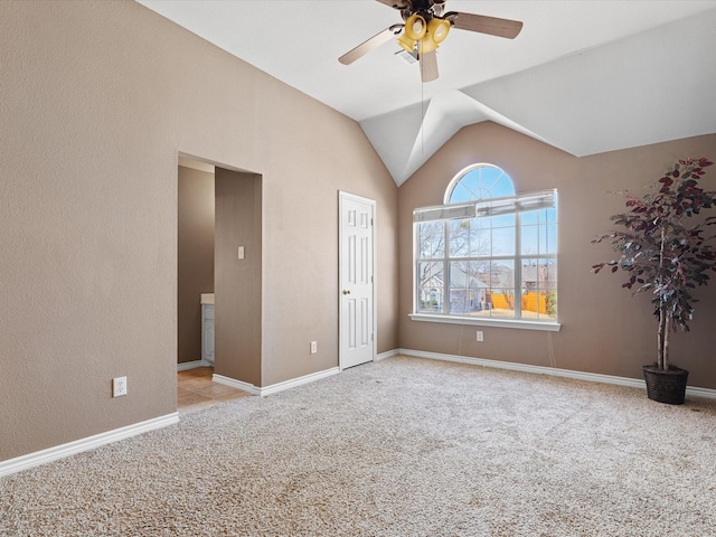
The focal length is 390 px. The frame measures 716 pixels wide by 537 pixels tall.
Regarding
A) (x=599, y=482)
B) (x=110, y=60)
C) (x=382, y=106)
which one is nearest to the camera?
(x=599, y=482)

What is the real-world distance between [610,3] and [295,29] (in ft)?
7.33

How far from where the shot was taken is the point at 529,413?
122 inches

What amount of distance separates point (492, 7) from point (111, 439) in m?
3.91

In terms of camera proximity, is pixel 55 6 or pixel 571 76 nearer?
pixel 55 6

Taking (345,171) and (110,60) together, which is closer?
(110,60)

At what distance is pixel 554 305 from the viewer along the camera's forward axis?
432cm

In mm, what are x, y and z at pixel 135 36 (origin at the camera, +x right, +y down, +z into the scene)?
(-1544, -1614, 2734)

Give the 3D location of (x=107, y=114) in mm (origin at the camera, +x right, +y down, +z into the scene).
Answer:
(-1652, -1016, 2598)

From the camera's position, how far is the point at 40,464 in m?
2.26

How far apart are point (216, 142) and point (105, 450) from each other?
2.34m

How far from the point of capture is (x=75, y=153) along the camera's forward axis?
2441 millimetres

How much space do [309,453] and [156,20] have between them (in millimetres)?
3180

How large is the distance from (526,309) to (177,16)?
433cm

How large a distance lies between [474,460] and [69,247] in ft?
9.07

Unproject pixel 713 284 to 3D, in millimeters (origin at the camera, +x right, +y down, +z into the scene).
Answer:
(3146, 144, 3482)

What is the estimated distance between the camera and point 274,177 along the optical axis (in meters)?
3.73

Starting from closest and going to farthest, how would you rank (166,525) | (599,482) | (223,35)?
(166,525) < (599,482) < (223,35)

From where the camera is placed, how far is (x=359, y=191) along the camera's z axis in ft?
15.7

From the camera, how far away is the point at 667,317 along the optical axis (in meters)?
3.29

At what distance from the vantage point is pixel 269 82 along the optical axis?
368cm

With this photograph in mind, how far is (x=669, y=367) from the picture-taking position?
3.44 m

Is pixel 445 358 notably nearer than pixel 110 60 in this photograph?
No
